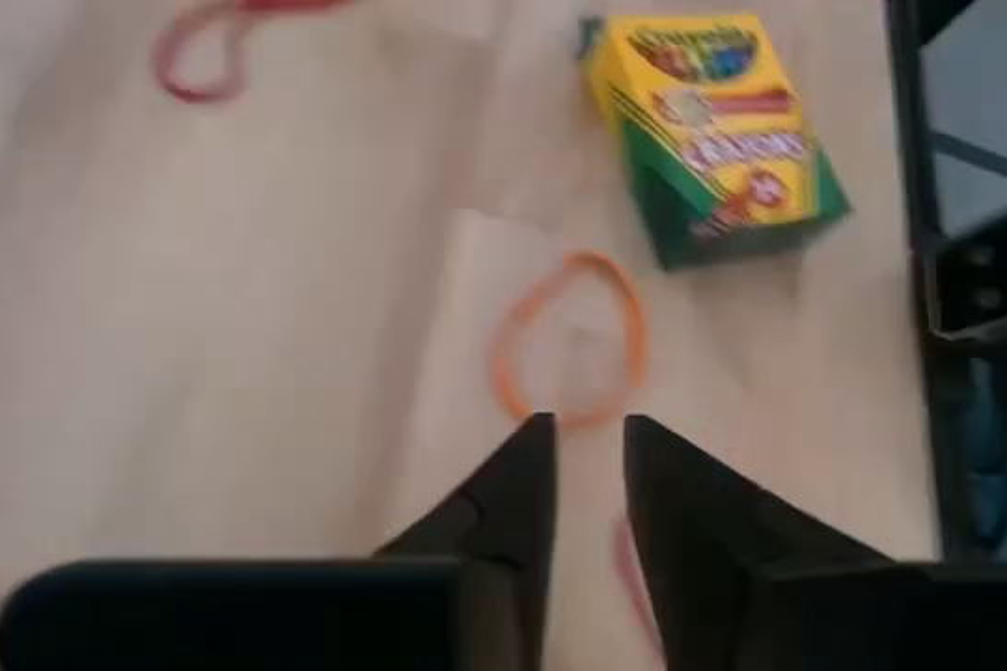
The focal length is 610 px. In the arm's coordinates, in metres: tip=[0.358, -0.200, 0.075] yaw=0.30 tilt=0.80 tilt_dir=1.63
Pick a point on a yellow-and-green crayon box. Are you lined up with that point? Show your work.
Yellow-and-green crayon box: pixel (739, 194)
Spot straight below the gripper: (506, 513)
Error right in the image: about 0.074 m
Error up in the image: about 0.106 m
Image right, in the arm's axes = (cos(yaw), sin(yaw)) = (cos(0.30), sin(0.30)) = (0.955, 0.296)
Image up, in the arm's axes = (-sin(yaw), cos(yaw)) = (-0.296, 0.955)
Move = error right * image right + error up * image up = 0.074 * (0.955, 0.296) + 0.106 * (-0.296, 0.955) = (0.039, 0.123) m
Target = tip + move = (0.358, -0.200) + (0.039, 0.123) = (0.397, -0.077) m
Distance to move = sqrt(0.039^2 + 0.123^2) = 0.129 m
Lined up (within 0.02 m)? 0.129 >= 0.02, so no
